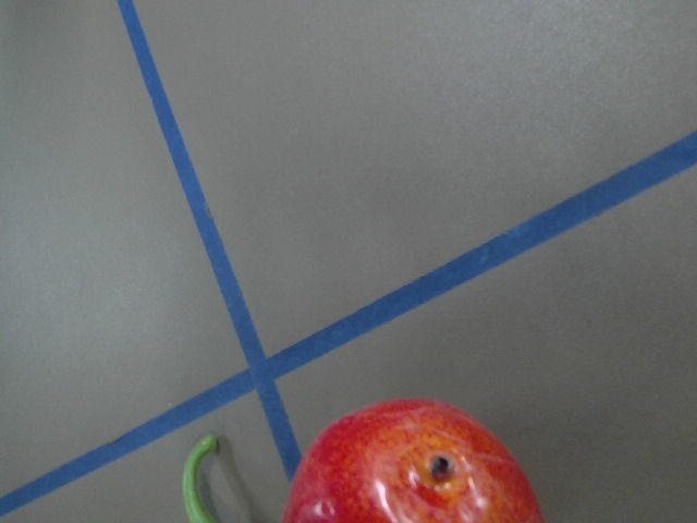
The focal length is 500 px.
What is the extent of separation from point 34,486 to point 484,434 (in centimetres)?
26.3

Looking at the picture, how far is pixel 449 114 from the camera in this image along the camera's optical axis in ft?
0.668

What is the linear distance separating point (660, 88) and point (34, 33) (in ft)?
1.173

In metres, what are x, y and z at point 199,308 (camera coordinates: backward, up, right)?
(-0.245, -0.024, -0.072)

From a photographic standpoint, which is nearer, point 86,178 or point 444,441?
point 444,441

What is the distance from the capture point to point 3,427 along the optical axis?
11.54 inches

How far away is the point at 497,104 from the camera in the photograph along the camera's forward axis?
0.196m

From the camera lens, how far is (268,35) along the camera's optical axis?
24.6 centimetres

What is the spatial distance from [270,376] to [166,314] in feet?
0.225

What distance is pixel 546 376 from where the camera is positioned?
0.177 metres

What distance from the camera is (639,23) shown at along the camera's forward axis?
0.178m

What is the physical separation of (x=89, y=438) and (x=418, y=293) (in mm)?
194

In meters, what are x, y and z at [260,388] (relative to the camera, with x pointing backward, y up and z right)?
(-0.225, -0.058, -0.039)

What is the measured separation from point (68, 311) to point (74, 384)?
0.133ft

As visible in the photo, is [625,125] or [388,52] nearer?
[625,125]

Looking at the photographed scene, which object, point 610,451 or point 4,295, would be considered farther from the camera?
point 4,295

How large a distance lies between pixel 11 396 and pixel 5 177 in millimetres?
137

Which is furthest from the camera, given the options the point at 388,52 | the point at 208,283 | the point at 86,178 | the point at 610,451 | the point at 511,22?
the point at 86,178

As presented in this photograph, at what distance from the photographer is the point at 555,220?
0.182 m

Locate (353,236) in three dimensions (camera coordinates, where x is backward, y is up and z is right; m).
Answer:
(-0.215, 0.010, 0.002)

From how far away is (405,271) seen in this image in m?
0.203

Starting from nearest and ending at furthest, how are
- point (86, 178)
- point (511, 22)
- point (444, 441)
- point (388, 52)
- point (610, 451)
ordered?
point (444, 441), point (610, 451), point (511, 22), point (388, 52), point (86, 178)

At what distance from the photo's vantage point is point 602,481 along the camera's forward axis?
166 mm
